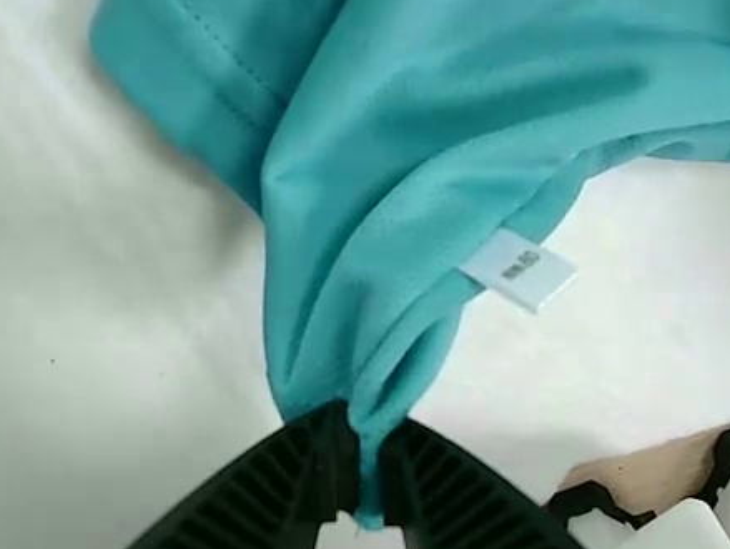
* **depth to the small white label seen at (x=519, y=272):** 13.4 centimeters
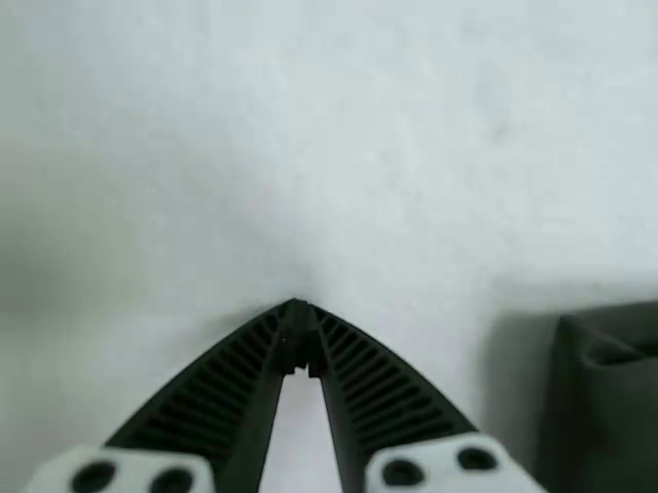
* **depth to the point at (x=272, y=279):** 13.3 centimeters
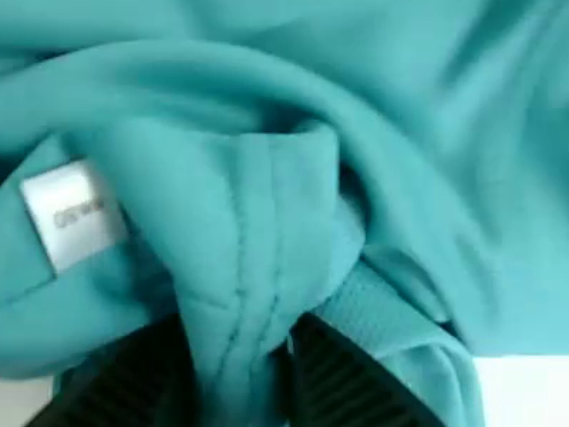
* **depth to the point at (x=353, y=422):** 9.4 centimeters
